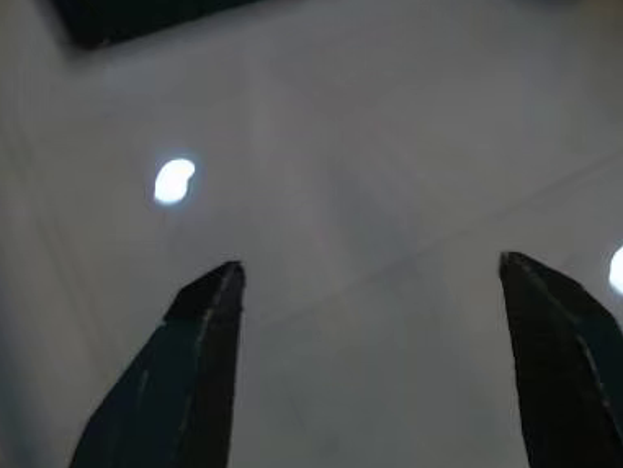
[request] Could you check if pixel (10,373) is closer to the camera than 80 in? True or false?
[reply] True.
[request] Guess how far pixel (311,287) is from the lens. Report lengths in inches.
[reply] 36.8
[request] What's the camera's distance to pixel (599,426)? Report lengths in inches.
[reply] 3.0
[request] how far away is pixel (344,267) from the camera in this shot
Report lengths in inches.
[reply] 37.5
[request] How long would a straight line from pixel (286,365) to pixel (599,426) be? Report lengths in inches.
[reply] 32.0
